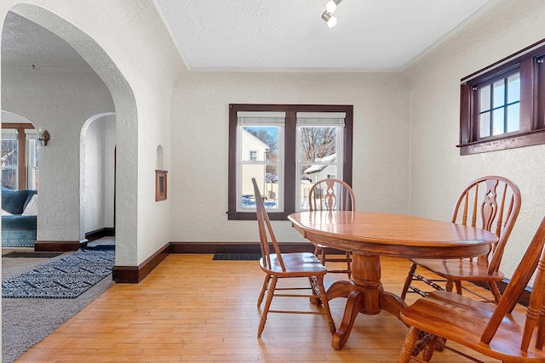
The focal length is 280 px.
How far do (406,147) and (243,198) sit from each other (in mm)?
2458

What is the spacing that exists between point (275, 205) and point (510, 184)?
278 centimetres

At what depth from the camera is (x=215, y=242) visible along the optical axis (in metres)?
3.90

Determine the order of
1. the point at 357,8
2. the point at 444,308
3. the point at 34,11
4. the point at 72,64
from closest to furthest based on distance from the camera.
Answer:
1. the point at 444,308
2. the point at 34,11
3. the point at 357,8
4. the point at 72,64

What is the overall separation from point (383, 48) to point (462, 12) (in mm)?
836

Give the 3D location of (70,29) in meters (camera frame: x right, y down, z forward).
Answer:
(-1.36, -1.03, 1.87)

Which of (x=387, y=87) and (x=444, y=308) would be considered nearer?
(x=444, y=308)

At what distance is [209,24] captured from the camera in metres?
2.70

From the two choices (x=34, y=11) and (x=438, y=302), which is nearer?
(x=438, y=302)

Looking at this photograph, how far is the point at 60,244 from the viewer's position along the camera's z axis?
3.96 metres

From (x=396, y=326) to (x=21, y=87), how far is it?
17.7ft

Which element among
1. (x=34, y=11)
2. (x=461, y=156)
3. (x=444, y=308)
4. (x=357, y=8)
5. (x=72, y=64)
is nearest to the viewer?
(x=444, y=308)

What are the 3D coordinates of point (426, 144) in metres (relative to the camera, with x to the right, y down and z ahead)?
(2.01, -0.48, 3.61)

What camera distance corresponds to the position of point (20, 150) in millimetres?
5320

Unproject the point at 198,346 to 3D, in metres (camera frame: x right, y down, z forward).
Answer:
(-0.46, 1.04, 1.74)

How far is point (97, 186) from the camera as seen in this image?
494cm

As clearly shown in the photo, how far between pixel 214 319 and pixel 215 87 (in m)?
2.98

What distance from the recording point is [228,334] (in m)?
1.87

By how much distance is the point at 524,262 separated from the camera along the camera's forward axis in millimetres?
916

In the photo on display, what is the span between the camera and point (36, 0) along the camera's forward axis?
4.99 feet

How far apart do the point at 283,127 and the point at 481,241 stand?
9.82ft

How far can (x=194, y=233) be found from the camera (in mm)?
3900

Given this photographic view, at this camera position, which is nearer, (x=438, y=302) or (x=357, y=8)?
(x=438, y=302)
